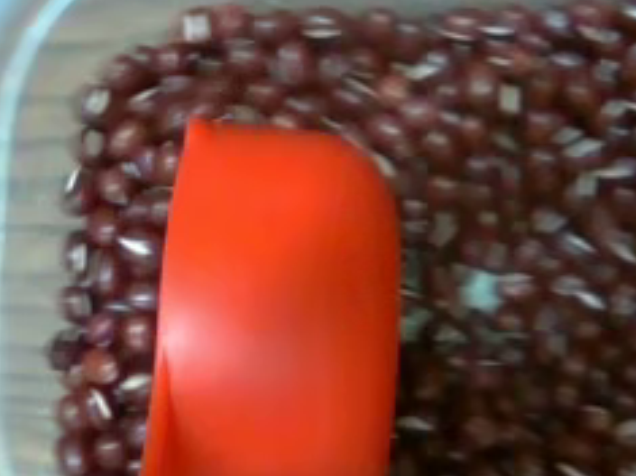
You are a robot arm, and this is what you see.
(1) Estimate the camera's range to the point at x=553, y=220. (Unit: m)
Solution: That's 0.151 m.
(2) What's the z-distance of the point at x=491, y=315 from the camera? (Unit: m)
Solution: Its depth is about 0.152 m.
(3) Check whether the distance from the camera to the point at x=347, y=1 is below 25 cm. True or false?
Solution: True
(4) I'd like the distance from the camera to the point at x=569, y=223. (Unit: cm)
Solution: I'd say 15.1 cm.
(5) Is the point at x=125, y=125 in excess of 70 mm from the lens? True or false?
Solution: True
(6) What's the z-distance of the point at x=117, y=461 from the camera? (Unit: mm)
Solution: That's 146 mm.
